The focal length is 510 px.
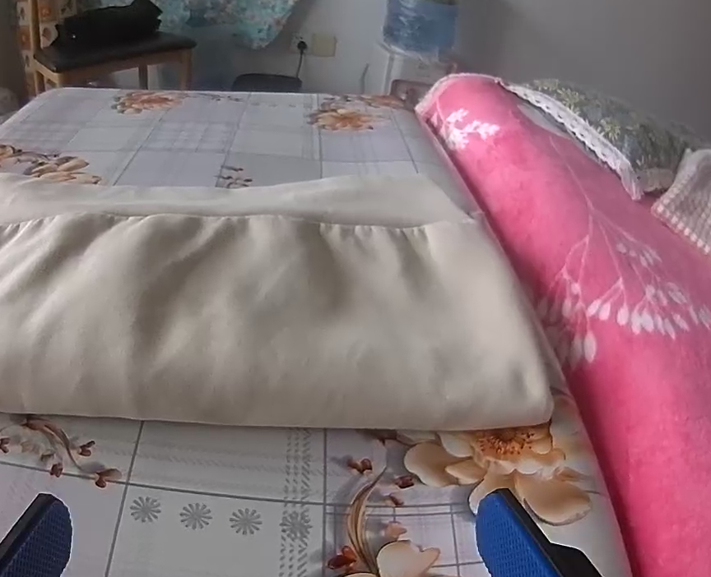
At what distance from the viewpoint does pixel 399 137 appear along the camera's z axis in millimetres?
588

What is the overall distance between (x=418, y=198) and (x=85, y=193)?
26.5 cm

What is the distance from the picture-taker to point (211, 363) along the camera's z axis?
23.5 cm

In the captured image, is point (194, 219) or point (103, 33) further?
point (103, 33)

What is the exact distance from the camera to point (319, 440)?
259 millimetres

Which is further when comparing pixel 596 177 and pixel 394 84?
pixel 394 84

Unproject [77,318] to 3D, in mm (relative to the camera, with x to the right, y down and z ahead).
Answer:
(-142, 12, 233)

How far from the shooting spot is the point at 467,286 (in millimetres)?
335

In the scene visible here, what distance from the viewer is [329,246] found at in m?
0.333

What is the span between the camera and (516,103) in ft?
2.270

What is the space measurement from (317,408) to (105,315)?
0.390ft

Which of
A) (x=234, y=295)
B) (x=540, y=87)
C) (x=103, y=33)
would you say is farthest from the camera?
(x=103, y=33)

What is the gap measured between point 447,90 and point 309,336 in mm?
621

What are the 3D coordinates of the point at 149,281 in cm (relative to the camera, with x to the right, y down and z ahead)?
(-11.2, -0.6, 26.1)

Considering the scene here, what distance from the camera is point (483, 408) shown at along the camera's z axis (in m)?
0.259

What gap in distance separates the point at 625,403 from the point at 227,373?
257mm

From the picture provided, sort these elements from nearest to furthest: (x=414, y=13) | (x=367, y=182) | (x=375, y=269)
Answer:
(x=375, y=269) < (x=367, y=182) < (x=414, y=13)

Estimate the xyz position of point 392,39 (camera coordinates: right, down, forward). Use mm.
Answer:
(159, -891, 1649)

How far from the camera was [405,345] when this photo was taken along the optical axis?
280 millimetres

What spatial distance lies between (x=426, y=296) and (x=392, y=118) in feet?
1.292

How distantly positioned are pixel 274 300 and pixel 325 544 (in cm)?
13.6

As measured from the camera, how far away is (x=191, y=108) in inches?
24.31

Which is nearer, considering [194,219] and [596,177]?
[194,219]
